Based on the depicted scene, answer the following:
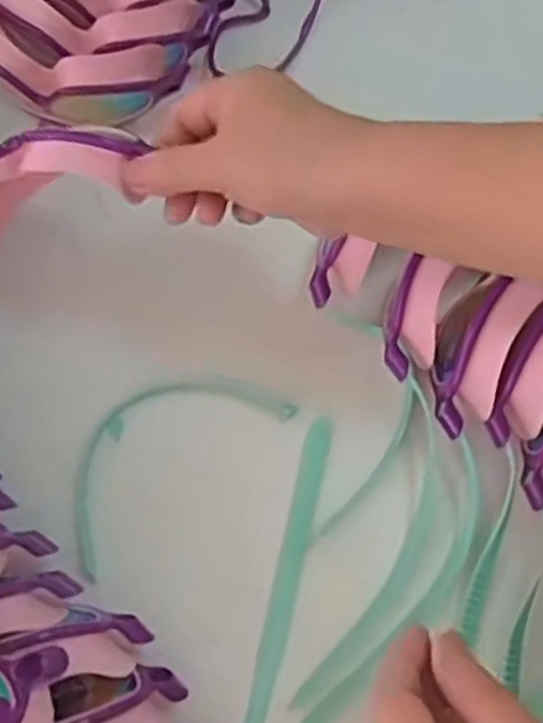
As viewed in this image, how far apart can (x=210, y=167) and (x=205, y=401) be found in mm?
156

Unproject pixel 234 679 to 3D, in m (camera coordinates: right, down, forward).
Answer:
(-0.020, 0.169, 0.460)

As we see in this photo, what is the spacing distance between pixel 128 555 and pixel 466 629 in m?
0.188

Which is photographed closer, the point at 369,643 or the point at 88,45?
the point at 369,643

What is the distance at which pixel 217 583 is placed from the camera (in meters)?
0.484

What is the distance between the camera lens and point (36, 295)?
1.719 ft

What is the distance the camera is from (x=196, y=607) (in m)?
0.474

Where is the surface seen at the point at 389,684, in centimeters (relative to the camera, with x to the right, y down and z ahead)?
(4.7, 12.9, 34.9)

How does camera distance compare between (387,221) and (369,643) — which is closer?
(387,221)

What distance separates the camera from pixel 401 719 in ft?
1.099

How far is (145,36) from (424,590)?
361 mm

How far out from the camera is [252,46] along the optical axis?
0.619 metres

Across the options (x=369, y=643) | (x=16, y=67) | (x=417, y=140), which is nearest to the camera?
(x=417, y=140)

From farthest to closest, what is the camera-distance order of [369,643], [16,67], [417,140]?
1. [16,67]
2. [369,643]
3. [417,140]

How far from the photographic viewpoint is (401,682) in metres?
0.351

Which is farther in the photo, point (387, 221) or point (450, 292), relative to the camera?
point (450, 292)

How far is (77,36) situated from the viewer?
0.519m

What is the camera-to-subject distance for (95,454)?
0.491m

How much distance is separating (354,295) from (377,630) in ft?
0.636

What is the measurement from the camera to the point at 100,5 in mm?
532

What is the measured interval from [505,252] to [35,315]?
0.943 ft

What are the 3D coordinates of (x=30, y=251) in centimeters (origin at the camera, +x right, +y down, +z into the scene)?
(-14.9, -6.8, 52.1)

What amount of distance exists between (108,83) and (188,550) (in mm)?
277
